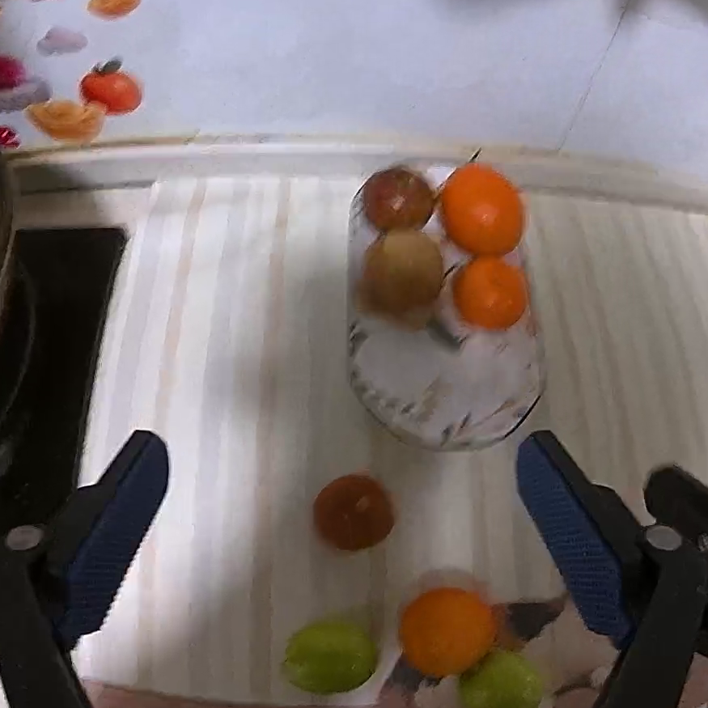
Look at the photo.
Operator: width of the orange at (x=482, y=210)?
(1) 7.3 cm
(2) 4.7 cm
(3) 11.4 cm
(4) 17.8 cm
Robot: 1
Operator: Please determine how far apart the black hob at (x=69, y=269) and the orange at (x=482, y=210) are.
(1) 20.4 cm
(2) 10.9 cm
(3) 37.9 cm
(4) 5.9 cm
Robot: 3
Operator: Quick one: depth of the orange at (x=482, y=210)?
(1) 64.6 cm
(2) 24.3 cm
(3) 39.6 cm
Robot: 3
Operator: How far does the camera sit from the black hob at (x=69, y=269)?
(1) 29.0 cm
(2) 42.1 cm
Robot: 2
